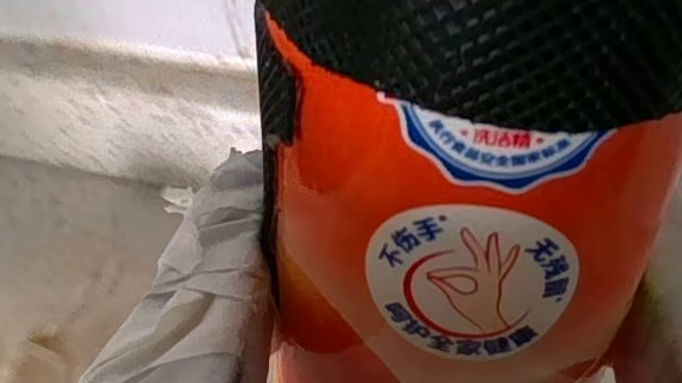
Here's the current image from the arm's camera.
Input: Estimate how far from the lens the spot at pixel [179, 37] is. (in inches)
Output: It's about 8.1in away.
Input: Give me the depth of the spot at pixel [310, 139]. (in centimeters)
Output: 9.1cm from the camera.
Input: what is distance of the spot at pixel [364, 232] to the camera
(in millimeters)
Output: 92mm.
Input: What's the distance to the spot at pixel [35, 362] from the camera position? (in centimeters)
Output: Roughly 18.8cm.
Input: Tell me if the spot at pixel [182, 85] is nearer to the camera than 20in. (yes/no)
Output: Yes
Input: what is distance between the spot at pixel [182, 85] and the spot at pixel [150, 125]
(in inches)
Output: About 0.7in, straight-line.
